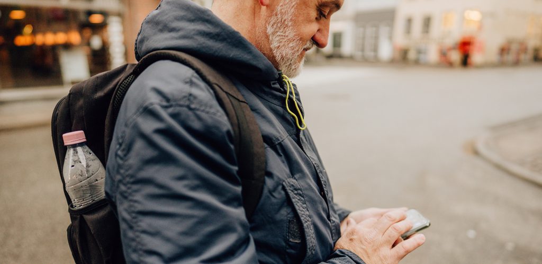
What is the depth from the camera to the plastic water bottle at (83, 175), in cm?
116.2
